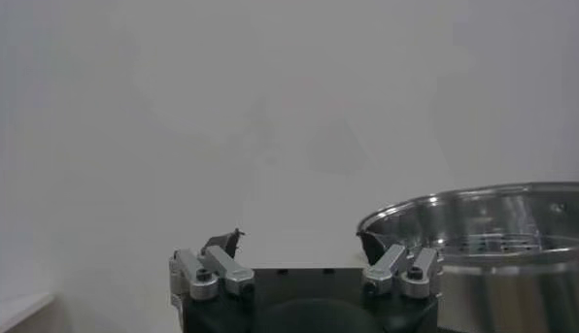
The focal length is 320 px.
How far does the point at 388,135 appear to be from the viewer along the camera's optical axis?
0.683 metres

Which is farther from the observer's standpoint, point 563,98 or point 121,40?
point 563,98

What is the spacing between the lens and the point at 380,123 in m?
0.679

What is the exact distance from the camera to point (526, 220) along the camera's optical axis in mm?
465

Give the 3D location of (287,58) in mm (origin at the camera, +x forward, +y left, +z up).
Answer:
(648, 5, 218)

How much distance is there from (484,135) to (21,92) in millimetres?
952

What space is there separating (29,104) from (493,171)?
3.192ft

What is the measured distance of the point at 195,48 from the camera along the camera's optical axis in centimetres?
62.8

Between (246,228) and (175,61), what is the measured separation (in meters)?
0.366

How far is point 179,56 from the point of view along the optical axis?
627 millimetres

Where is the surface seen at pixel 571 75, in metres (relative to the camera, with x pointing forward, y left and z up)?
(0.727, -0.631, 0.204)

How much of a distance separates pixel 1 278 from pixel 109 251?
0.217 m

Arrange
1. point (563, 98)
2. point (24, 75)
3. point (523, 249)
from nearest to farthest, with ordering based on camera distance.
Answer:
point (523, 249), point (24, 75), point (563, 98)

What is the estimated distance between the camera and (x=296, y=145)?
66.5 centimetres

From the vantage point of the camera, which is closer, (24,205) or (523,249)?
(523,249)

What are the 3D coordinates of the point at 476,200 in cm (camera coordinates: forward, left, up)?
(49.5, -28.6, -5.2)

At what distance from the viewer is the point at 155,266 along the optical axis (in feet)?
2.164

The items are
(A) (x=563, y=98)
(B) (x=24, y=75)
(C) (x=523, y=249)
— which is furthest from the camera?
(A) (x=563, y=98)

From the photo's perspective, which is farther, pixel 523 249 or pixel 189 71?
pixel 189 71

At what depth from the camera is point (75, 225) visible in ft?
2.081

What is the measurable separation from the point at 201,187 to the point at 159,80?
229 mm

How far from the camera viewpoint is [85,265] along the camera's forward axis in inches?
25.35

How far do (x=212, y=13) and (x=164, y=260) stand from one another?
511mm
